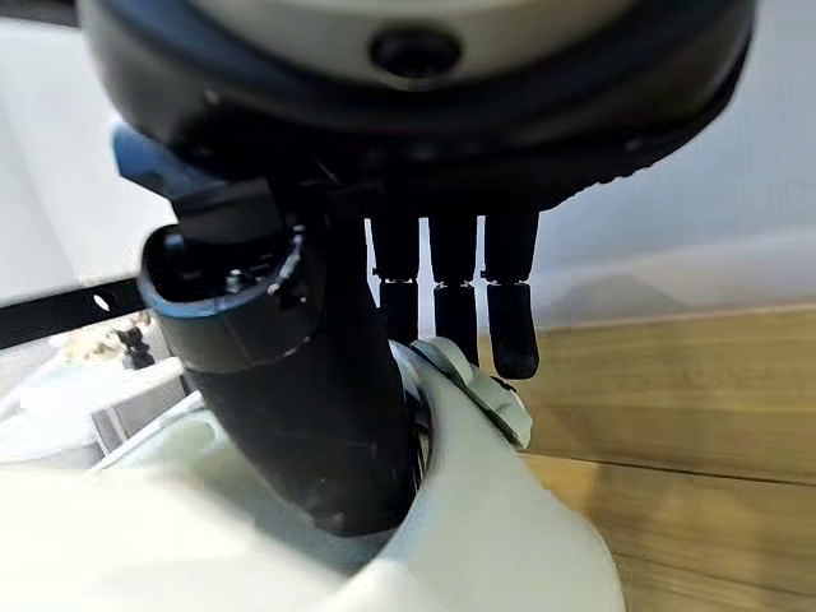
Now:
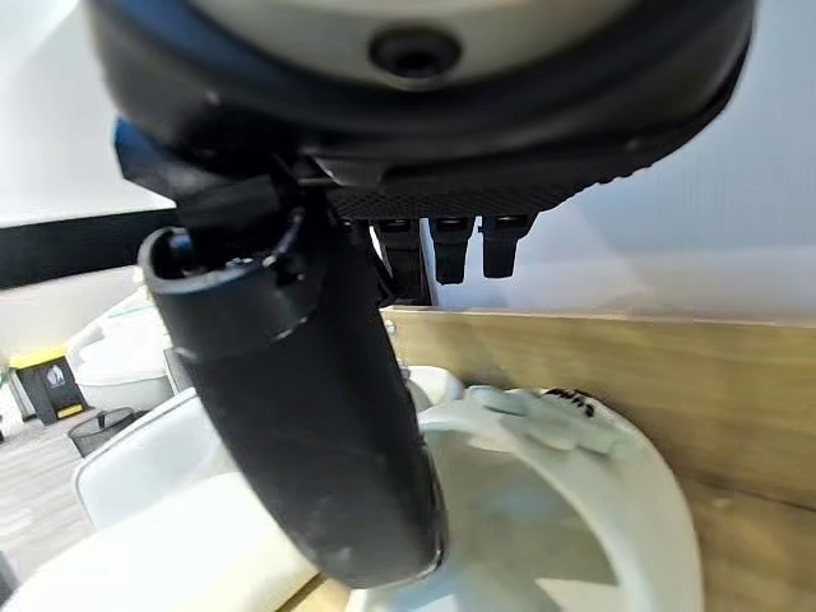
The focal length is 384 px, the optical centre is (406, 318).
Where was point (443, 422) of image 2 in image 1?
hidden
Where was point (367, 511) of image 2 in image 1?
moved
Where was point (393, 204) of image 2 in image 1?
on the gripper
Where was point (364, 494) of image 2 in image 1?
moved
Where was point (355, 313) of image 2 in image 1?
on the gripper
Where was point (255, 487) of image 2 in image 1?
on the gripper
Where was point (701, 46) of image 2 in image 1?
on the gripper
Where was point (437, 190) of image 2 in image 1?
on the gripper
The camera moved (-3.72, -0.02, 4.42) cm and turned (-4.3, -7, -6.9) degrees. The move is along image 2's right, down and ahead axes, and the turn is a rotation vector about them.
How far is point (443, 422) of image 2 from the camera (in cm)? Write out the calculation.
Same point in image 1: hidden, so can't triangulate
Depth by eye ≈ 12.4 cm
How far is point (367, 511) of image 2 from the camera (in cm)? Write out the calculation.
Same point in image 1: it moved, so can't triangulate
Depth by eye ≈ 7.6 cm
